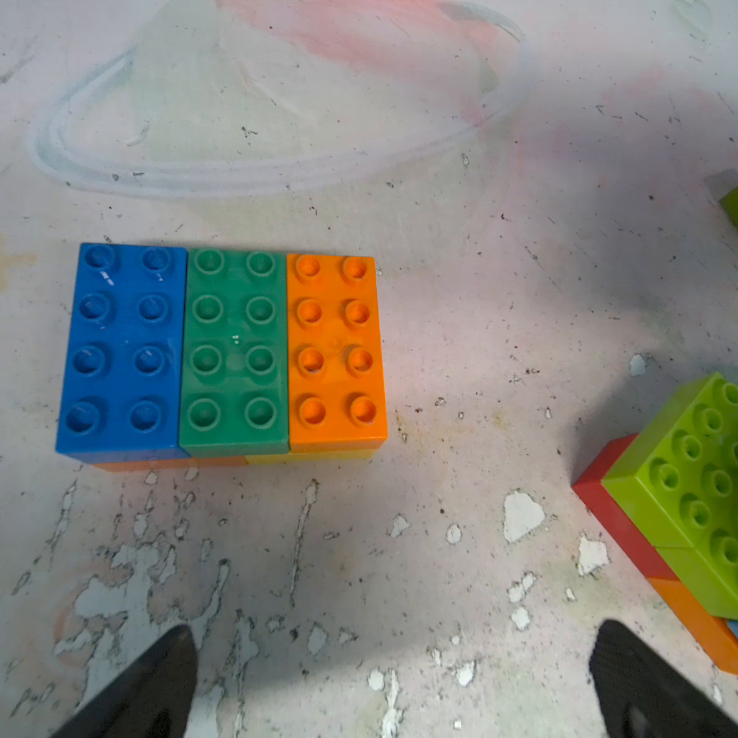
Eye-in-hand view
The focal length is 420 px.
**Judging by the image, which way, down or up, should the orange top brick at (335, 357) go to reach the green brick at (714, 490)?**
down

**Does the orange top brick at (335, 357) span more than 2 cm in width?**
yes

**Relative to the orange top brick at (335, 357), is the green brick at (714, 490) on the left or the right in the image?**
right

